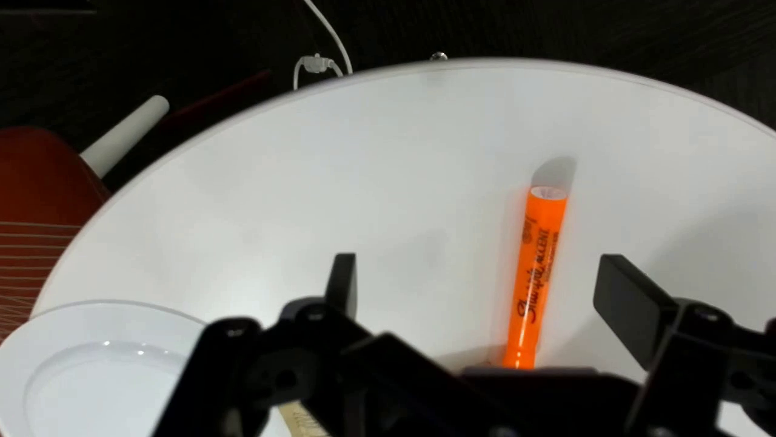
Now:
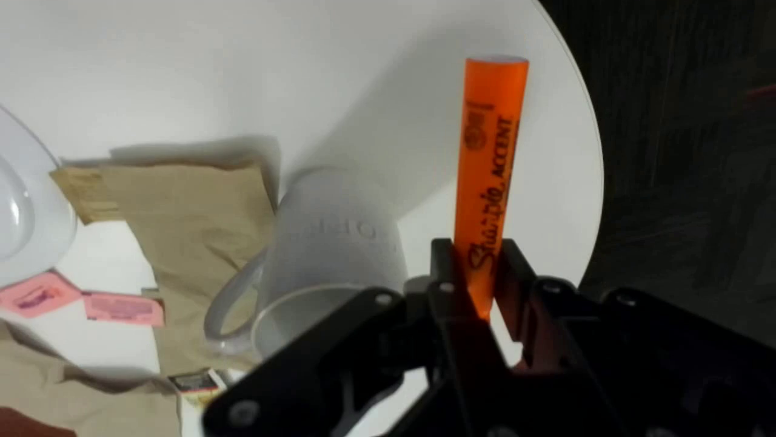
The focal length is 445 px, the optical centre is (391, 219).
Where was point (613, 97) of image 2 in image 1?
hidden
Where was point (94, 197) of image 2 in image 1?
hidden
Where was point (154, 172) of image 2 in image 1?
hidden
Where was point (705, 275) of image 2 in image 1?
out of view
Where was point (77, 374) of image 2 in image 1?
out of view
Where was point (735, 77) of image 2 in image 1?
out of view
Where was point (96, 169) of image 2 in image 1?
hidden
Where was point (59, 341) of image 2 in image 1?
out of view
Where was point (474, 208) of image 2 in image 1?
moved
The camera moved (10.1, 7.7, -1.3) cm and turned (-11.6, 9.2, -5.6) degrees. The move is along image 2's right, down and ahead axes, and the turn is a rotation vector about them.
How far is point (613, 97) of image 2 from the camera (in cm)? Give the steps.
Same point in image 1: hidden, so can't triangulate
Estimated depth ≈ 116.3 cm
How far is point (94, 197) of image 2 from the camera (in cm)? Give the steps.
Same point in image 1: hidden, so can't triangulate
Estimated depth ≈ 30.2 cm
